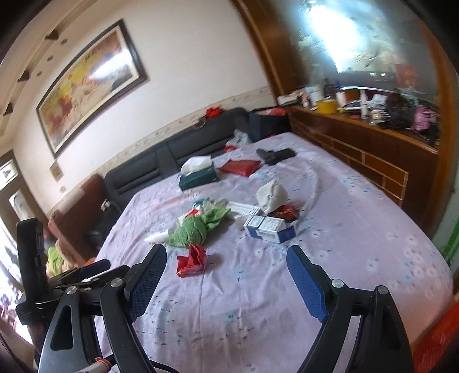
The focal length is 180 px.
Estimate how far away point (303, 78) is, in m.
0.933
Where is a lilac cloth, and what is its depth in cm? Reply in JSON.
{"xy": [241, 316], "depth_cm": 22.6}
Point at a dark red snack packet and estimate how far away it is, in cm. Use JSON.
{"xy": [287, 213], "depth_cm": 33.6}
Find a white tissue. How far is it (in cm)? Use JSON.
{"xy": [196, 163], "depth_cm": 63.6}
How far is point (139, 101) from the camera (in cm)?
152.1
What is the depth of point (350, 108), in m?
0.499
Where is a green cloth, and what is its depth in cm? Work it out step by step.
Location: (193, 231)
Endpoints: (187, 216), (206, 234)
Apparent size = √((206 − 187)² + (234 − 216)²) = 26 px
Physical size ≈ 5.7 cm
Distance from the camera = focal length × physical size ÷ apparent size = 180 × 5.7 ÷ 26 = 39.5 cm
